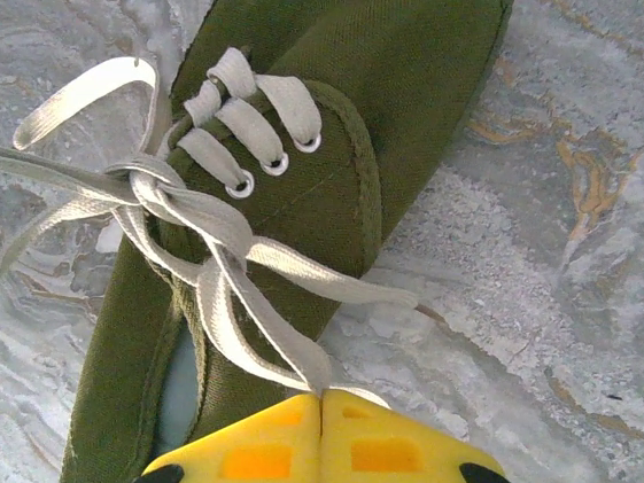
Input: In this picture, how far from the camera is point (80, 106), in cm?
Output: It's 21.2 centimeters away.
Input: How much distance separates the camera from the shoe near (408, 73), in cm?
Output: That's 13.5 centimeters.
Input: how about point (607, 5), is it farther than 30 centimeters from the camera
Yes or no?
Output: no
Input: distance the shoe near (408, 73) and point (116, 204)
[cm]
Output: ~9.1 centimeters
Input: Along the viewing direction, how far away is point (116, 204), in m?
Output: Approximately 0.115 meters.
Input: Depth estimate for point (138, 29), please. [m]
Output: Looks like 0.205 meters.
